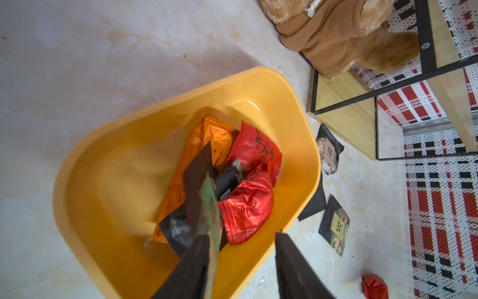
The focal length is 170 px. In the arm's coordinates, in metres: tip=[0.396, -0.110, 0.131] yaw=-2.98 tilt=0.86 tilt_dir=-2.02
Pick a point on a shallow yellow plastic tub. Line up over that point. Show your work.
Shallow yellow plastic tub: pixel (117, 170)
Spot straight below the gripper: (184, 213)
Offset right in the image ≈ -0.067 m
Offset up in the image ≈ 0.042 m
Image right, in the arm's axes = (cos(yaw), sin(yaw)) = (cos(-2.98), sin(-2.98)) = (-0.987, -0.161)
Image up, in the arm's axes = (-sin(yaw), cos(yaw)) = (0.161, -0.987)
Move = offset right × image right + offset up × image up = -0.067 × (-0.987, -0.161) + 0.042 × (0.161, -0.987) = (0.073, -0.031) m
Target = tip + move = (0.396, -0.110) + (0.073, -0.031) = (0.469, -0.141) m
Length of the move = √(0.073² + (-0.031)²) = 0.079 m
Lined up to begin with (within 0.02 m)? 0.079 ≥ 0.02, so no
